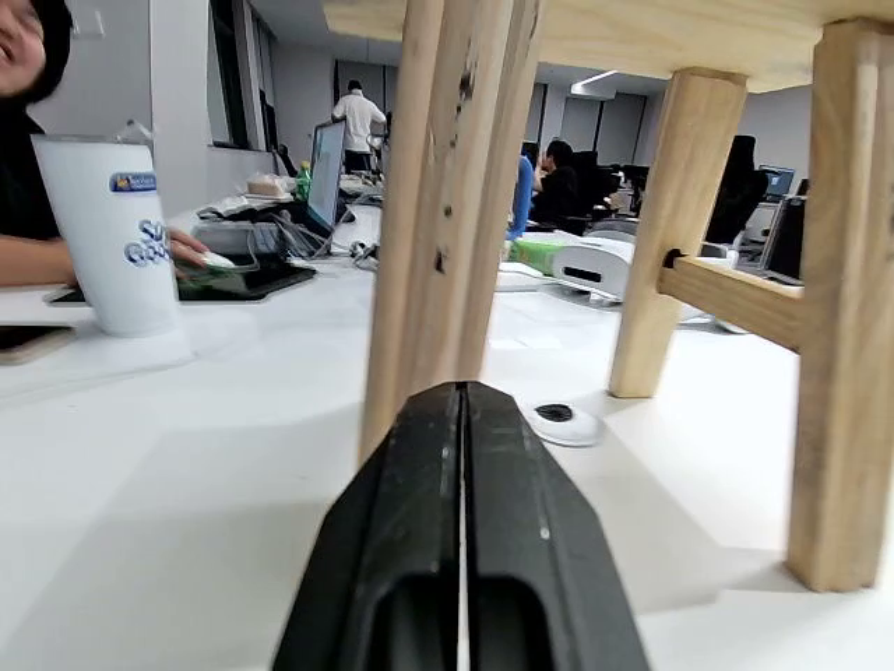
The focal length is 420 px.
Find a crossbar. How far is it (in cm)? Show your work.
Location: (735, 292)
Endpoints: (725, 323), (746, 273)
Size in the image = √((746 − 725)² + (323 − 273)²) = 54 px
Real size ≈ 2.7 cm
Distance from the camera = focal length × real size / size in the image = 420 × 2.7 / 54 = 21.0 cm
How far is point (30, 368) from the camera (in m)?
0.328
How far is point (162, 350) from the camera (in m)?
0.373
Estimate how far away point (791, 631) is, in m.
0.161
